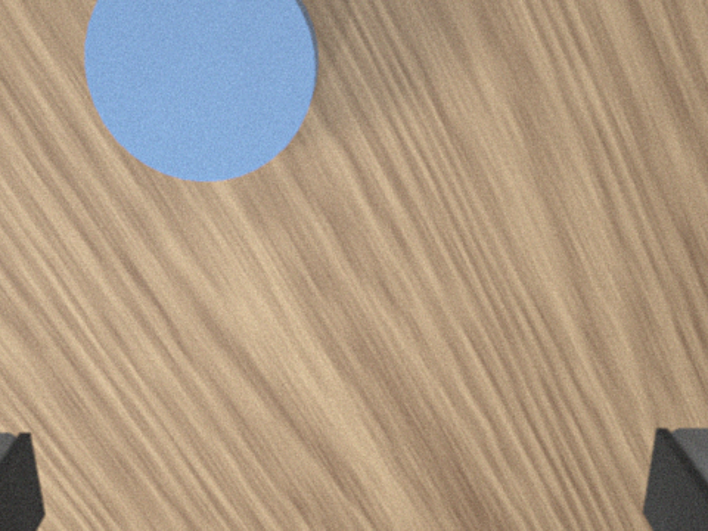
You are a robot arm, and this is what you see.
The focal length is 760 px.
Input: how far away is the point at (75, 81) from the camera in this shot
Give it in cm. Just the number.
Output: 22.5
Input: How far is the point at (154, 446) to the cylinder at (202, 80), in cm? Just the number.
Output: 13.6
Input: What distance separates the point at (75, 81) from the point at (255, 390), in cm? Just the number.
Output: 11.5
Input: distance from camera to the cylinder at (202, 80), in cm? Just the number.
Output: 19.9
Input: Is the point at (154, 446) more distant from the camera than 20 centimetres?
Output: Yes
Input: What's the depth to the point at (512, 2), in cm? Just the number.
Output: 21.9
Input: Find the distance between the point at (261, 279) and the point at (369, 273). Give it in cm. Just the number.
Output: 3.5
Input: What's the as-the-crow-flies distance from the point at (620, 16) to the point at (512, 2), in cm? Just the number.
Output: 3.1
